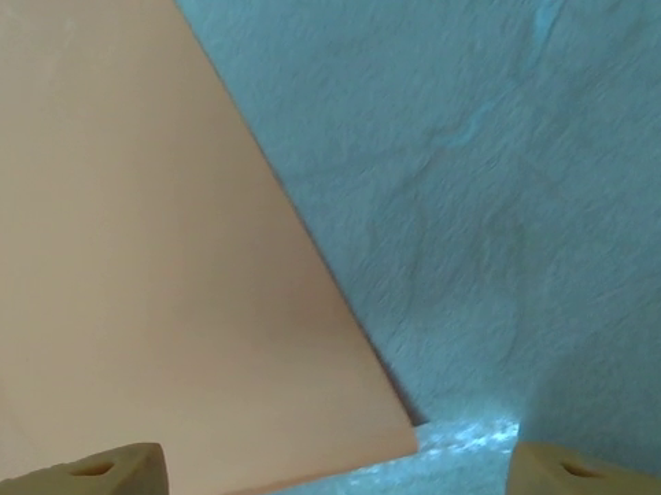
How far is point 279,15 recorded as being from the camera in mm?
100

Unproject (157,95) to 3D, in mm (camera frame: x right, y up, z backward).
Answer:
(-36, 32, -115)

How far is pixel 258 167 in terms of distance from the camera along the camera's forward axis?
0.355ft

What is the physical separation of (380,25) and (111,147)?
0.221 feet

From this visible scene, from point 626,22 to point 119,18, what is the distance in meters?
0.095

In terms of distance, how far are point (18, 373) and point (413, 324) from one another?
0.410 feet

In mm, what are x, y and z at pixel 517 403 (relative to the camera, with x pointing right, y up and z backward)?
(34, -28, -96)

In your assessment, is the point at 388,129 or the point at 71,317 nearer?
the point at 388,129

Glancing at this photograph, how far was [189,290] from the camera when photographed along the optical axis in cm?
12.3

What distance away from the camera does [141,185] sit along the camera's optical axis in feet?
0.401

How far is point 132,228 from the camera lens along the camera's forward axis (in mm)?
126

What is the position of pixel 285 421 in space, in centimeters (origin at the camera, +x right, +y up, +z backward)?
(-1.0, -3.9, -11.9)

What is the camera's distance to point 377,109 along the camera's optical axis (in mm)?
96

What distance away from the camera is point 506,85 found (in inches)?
3.38

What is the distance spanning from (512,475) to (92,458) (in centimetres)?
6.9

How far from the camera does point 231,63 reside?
0.106 m

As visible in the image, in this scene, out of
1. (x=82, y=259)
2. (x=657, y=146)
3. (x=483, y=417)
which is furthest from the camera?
(x=82, y=259)

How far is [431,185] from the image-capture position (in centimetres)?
9.4

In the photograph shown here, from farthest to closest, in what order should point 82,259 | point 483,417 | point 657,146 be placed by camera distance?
point 82,259
point 483,417
point 657,146

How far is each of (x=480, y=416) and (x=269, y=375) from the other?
46mm

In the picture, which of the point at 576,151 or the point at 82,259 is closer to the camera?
the point at 576,151

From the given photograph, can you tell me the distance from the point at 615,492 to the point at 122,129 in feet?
0.377

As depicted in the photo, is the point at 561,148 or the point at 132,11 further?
the point at 132,11
